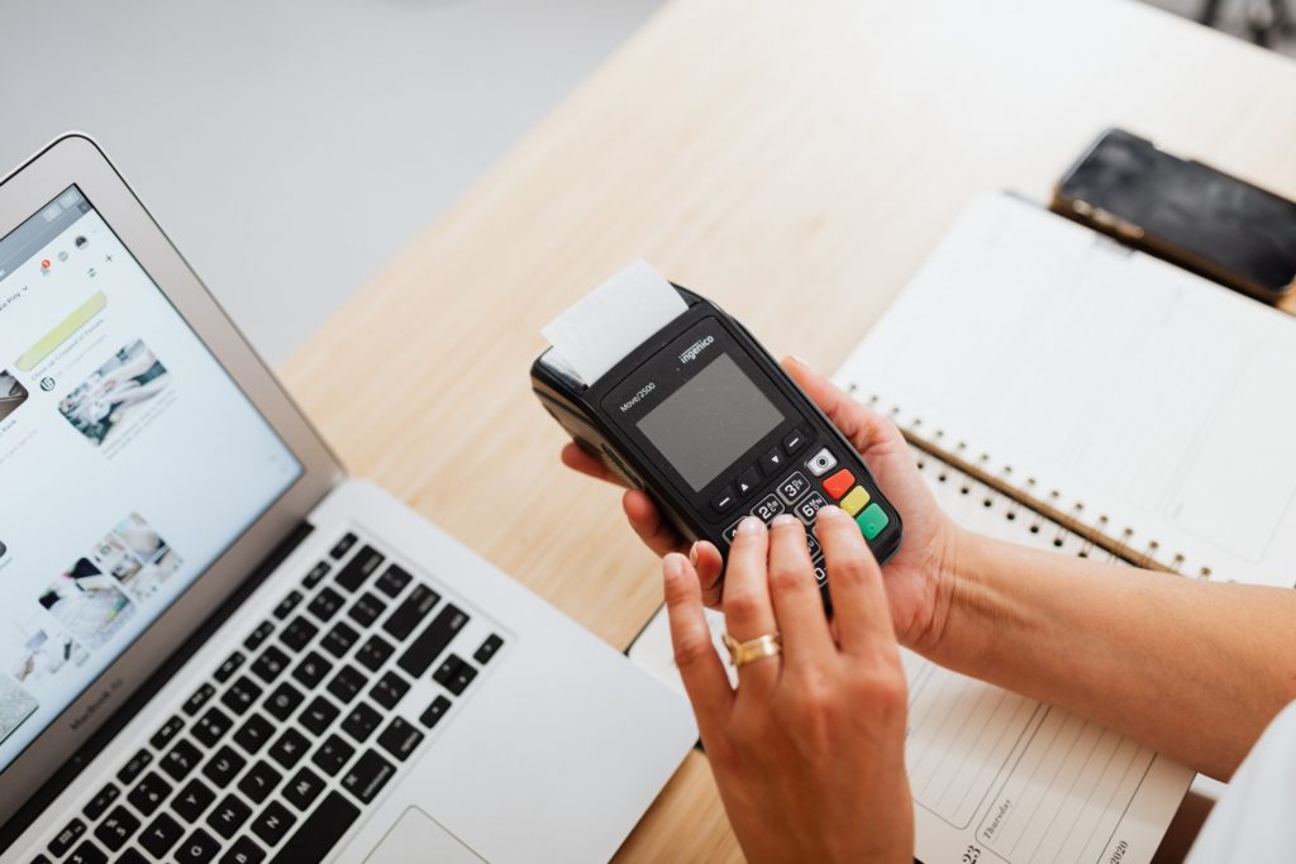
(1) To pick up the black payment terminal at column 715, row 433, how wide is it across?
Solution: about 0.085 m
(2) larger object among the notebook spiral binding at column 1033, row 495 and the printed receipt paper at column 613, row 320?
Solution: the notebook spiral binding
(3) The black payment terminal at column 715, row 433 — how long is it?
Solution: about 0.169 m
